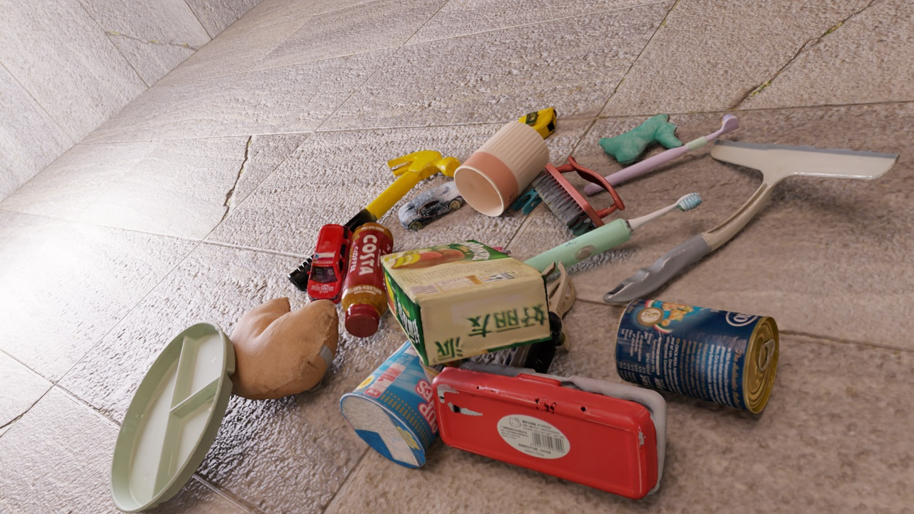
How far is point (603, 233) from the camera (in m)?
0.691
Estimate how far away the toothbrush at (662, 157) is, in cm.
78.0
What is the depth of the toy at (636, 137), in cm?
82.2
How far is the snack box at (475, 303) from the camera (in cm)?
64.5
